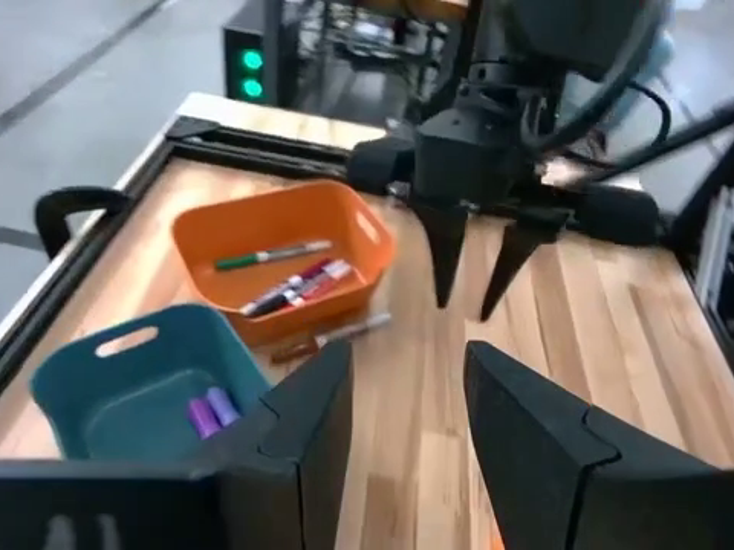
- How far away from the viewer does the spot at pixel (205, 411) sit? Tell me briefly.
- Depth: 42.0 centimeters.
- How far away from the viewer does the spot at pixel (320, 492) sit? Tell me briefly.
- Depth: 6.8 centimeters.
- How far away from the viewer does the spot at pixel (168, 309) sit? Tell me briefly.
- Depth: 41.0 centimeters.
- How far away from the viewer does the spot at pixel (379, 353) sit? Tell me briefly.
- Depth: 51.1 centimeters.
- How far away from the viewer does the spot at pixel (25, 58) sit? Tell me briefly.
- Depth: 270.1 centimeters.
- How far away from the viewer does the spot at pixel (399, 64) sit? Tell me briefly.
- Depth: 278.6 centimeters.
